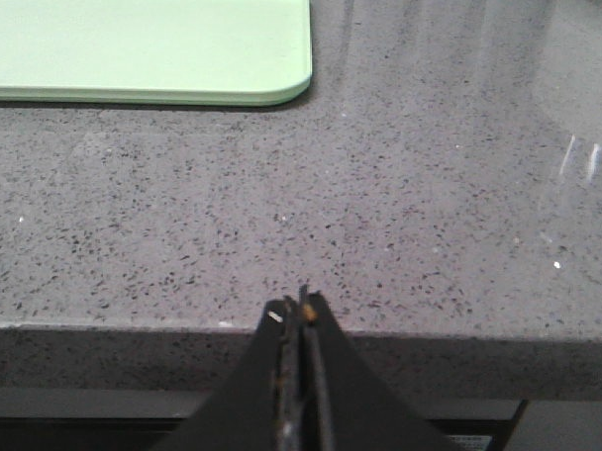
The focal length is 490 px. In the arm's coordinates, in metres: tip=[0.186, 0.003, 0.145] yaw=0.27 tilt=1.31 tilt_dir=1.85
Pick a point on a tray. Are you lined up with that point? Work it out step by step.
Tray: pixel (199, 43)
Spot straight below the gripper: (304, 433)
Offset right in the picture ≈ -0.077 m
Offset up in the picture ≈ 0.319 m
Picture right, in the arm's axes = (cos(yaw), sin(yaw)) = (cos(0.27), sin(0.27)) = (0.964, 0.267)
Picture up, in the arm's axes = (-sin(yaw), cos(yaw)) = (-0.267, 0.964)
Move = offset right × picture right + offset up × picture up = -0.077 × (0.964, 0.267) + 0.319 × (-0.267, 0.964) = (-0.159, 0.287) m
Target = tip + move = (0.186, 0.003) + (-0.159, 0.287) = (0.027, 0.290) m
Length of the move = √((-0.159)² + 0.287²) = 0.328 m
Lined up (within 0.02 m)? 0.328 ≥ 0.02, so no
